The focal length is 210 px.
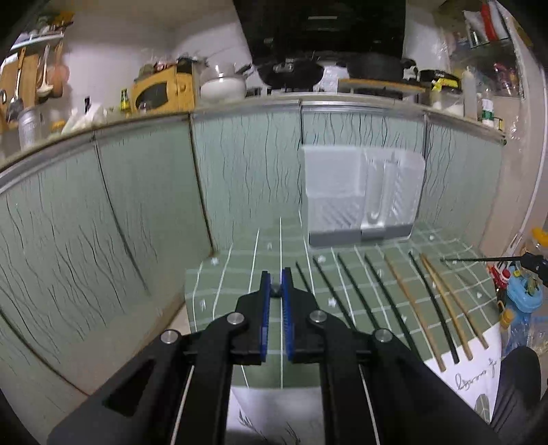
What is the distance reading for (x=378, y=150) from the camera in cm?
37.8

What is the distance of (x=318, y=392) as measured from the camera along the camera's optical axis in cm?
16.8

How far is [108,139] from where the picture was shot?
15.92 inches

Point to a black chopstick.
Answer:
(276,292)

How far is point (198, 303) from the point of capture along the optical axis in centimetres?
29.7

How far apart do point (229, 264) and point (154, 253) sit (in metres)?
0.439

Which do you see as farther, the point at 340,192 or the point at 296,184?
the point at 296,184

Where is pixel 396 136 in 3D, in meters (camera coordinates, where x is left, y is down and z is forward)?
(-0.418, -0.306, 0.580)

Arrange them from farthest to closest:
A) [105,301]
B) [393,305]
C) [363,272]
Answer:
[105,301] → [363,272] → [393,305]

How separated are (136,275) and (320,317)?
0.678m

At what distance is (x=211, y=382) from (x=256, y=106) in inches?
30.47

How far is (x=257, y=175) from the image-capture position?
0.790 metres

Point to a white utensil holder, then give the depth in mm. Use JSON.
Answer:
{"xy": [363, 199], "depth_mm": 344}

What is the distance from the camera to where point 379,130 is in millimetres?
590

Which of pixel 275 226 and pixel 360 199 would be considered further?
pixel 275 226

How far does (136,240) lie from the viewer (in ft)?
1.835

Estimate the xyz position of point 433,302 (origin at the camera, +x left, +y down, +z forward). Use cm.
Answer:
(-24.9, 11.8, 24.2)

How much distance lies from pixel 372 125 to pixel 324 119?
16.5 cm

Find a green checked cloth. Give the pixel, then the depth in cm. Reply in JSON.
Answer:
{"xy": [247, 274], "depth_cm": 34.2}

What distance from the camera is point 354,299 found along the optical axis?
278mm
